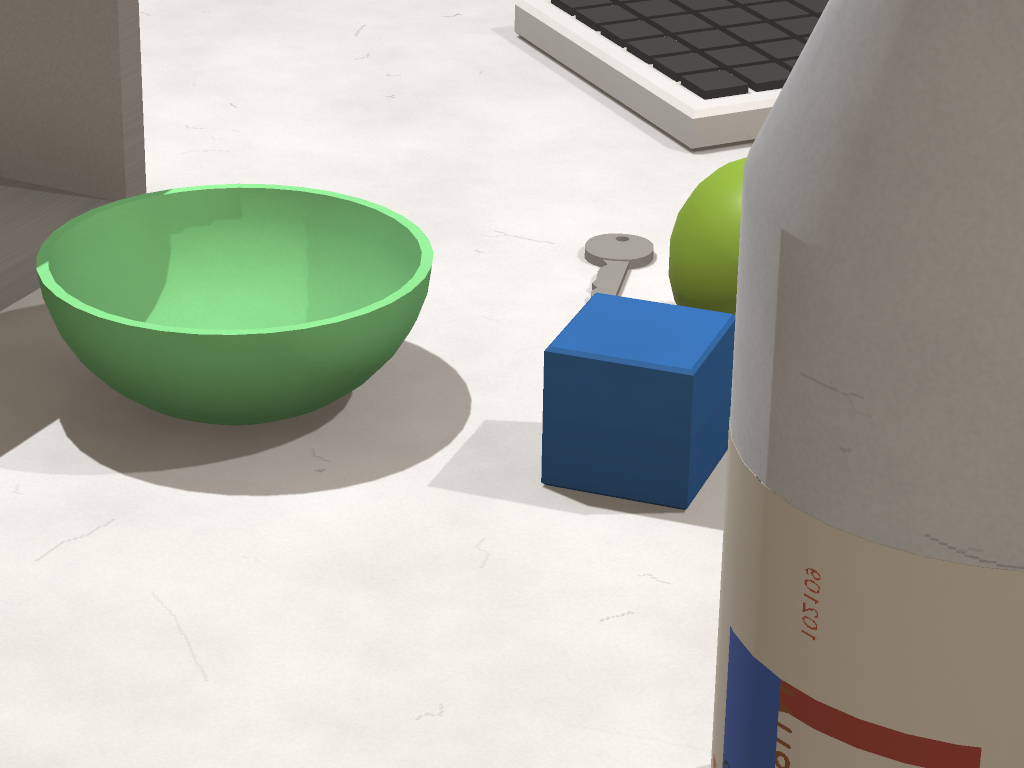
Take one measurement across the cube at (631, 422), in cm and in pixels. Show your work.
Actual span: about 5.1 cm
Opposite edges: (620, 498), (651, 301)
Apparent span = sqrt((651 - 620)^2 + (498 - 301)^2) = 199 px
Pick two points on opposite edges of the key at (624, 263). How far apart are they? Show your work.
Actual span: about 1.6 cm
Opposite edges: (595, 265), (649, 263)
Apparent span = sqrt((649 - 595)^2 + (265 - 263)^2) = 54 px
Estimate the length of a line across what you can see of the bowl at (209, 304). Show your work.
Actual span: about 9.3 cm
Opposite edges: (46, 304), (422, 304)
Apparent span = 422 - 46 = 376 px
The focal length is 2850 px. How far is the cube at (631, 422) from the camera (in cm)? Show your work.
Distance = focal length * actual span / apparent span = 2850 * 5.1 / 199 = 73.0 cm
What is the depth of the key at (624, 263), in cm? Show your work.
Distance = focal length * actual span / apparent span = 2850 * 1.6 / 54 = 84.4 cm
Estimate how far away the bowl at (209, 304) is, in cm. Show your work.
Distance = focal length * actual span / apparent span = 2850 * 9.3 / 376 = 70.5 cm
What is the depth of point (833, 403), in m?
0.35
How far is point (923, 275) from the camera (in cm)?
33.5
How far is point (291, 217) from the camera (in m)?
0.77
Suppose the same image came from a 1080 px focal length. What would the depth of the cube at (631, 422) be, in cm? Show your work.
Distance = focal length * actual span / apparent span = 1080 * 5.1 / 199 = 27.7 cm
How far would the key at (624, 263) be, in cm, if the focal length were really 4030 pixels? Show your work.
Distance = focal length * actual span / apparent span = 4030 * 1.6 / 54 = 119.4 cm
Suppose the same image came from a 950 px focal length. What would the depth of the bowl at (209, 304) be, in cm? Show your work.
Distance = focal length * actual span / apparent span = 950 * 9.3 / 376 = 23.5 cm
